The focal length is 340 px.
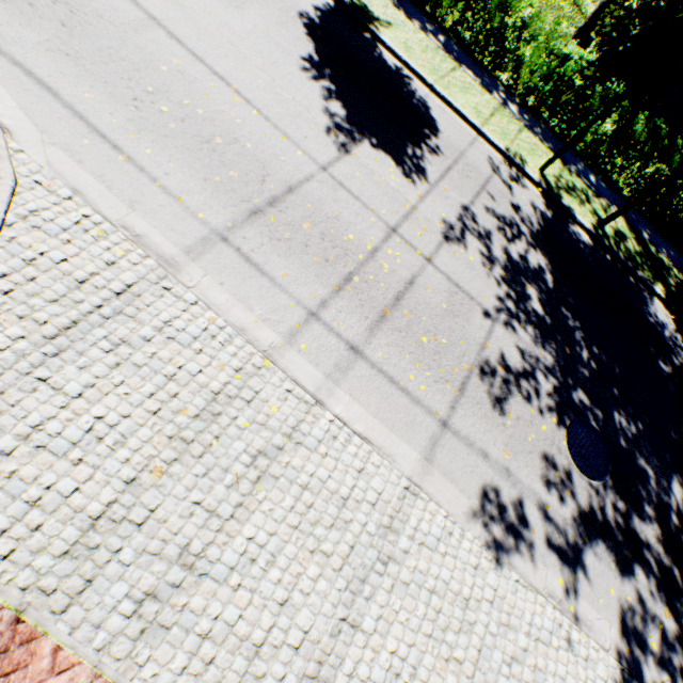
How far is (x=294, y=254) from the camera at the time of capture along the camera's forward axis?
5.56 meters

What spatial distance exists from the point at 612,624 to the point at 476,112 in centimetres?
1175

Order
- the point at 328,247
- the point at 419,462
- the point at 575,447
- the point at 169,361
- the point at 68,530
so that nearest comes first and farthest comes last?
the point at 68,530 → the point at 169,361 → the point at 419,462 → the point at 328,247 → the point at 575,447

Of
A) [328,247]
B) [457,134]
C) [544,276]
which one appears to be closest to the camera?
[328,247]

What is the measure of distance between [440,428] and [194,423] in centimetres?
358

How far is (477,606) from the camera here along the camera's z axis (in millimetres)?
4520

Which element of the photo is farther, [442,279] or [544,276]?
[544,276]

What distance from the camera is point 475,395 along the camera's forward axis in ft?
19.4

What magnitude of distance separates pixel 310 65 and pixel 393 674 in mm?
10803

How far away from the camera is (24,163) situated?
4480mm

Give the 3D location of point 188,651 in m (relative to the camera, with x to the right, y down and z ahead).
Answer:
(-1.49, 3.02, 3.33)

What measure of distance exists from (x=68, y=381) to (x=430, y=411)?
477 cm

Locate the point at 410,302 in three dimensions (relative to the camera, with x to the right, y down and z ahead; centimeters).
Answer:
(124, -70, 615)

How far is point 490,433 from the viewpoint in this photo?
5715mm

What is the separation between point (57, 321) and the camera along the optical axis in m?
3.92

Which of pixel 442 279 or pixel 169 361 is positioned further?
pixel 442 279

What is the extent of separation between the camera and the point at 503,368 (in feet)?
21.0

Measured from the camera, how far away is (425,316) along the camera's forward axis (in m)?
6.16

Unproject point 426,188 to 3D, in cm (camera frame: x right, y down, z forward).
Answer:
(190, -342, 763)

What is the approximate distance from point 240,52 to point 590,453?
10.5 m

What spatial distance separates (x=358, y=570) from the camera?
4.11 metres

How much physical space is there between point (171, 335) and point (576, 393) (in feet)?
24.6
